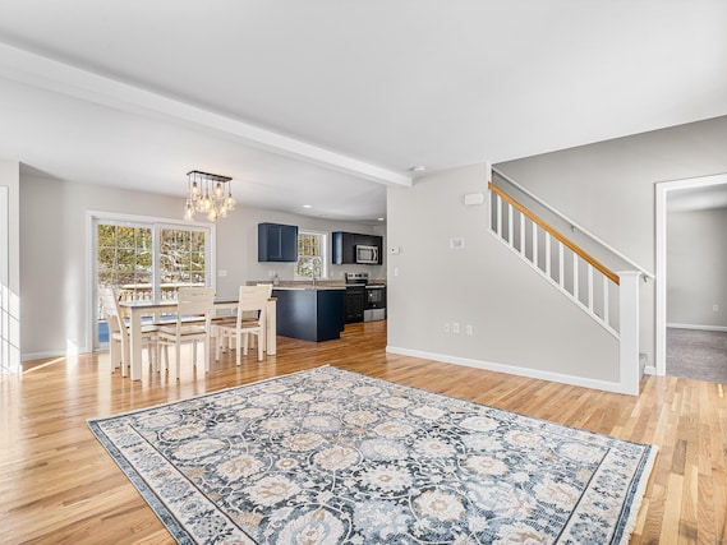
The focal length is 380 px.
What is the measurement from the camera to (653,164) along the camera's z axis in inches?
164

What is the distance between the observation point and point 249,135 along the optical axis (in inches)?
132

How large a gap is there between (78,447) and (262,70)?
2668 mm

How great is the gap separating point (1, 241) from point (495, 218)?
582 cm

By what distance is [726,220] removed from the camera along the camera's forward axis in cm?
721

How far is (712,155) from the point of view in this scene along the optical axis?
3.85 m

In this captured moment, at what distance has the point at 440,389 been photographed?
11.7 ft

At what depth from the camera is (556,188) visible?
487 centimetres

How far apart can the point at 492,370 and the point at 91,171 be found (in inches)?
215

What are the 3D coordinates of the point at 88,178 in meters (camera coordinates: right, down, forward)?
(-3.68, -1.27, 5.13)

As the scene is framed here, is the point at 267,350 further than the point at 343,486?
Yes

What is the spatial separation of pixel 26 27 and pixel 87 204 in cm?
410

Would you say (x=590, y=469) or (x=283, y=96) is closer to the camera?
(x=590, y=469)

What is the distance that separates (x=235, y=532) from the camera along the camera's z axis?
1.58 metres

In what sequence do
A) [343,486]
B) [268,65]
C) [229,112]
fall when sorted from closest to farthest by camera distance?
1. [343,486]
2. [268,65]
3. [229,112]

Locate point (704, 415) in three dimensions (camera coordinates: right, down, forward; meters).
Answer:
(2.63, 1.10, 2.92)

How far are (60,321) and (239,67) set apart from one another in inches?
191

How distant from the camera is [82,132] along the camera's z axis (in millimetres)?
3457

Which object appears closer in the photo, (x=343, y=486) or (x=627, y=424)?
(x=343, y=486)

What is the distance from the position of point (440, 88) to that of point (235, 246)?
5.36 metres

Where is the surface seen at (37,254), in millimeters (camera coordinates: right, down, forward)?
(-4332, -238, 5089)

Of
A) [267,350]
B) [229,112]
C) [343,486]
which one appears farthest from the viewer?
[267,350]

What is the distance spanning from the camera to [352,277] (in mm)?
9455
